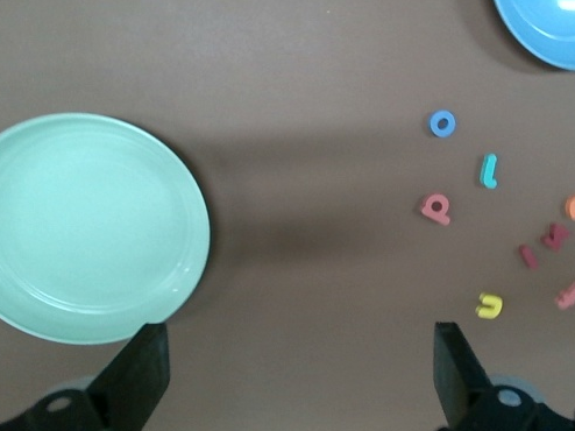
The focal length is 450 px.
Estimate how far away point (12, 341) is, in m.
0.398
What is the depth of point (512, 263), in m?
0.475
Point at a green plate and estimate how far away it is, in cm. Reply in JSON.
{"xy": [83, 228], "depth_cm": 38.6}
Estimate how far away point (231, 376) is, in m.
0.440
